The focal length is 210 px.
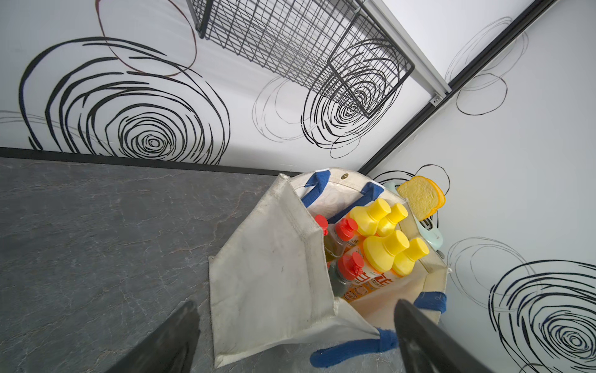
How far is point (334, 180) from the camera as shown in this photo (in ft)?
1.11

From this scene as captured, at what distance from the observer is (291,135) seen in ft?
1.93

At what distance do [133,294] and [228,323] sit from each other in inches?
5.42

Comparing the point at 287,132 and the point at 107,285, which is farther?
the point at 287,132

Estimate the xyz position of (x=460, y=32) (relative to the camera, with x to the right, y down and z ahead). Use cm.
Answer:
(42.2, -37.3, 53.0)

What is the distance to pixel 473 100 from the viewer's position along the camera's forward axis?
2.154ft

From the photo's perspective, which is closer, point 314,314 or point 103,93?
point 314,314

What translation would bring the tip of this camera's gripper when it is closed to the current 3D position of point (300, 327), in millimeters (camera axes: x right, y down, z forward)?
(5, 70, 97)

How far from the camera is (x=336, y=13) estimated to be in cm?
35.2

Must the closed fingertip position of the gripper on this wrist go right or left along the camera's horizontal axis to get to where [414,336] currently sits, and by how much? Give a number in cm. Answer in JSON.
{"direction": "right", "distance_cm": 4.5}

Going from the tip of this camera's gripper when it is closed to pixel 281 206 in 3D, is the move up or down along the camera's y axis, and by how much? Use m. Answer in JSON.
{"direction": "up", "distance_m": 0.031}

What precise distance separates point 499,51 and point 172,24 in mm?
852

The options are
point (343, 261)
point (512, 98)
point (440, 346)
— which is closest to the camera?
point (440, 346)

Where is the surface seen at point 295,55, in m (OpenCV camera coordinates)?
(0.000, -0.238, 0.396)

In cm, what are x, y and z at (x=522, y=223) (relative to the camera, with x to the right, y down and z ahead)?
(62.6, 9.0, 57.2)

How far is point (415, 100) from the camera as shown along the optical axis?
2.268ft

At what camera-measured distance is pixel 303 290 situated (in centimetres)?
20.1

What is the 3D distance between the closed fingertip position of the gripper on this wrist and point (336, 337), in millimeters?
149

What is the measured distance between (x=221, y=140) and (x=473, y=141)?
0.76 metres

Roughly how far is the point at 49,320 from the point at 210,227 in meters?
0.22

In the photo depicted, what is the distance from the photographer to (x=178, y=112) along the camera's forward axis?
41.0 centimetres

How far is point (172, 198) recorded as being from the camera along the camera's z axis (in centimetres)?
40.1

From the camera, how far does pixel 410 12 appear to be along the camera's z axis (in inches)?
16.79

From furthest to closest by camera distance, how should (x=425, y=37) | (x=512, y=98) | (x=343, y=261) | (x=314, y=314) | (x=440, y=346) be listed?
(x=512, y=98) > (x=425, y=37) > (x=343, y=261) > (x=314, y=314) > (x=440, y=346)

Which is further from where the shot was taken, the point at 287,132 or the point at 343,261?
the point at 287,132

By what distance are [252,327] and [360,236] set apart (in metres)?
0.21

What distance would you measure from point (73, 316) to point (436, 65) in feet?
2.90
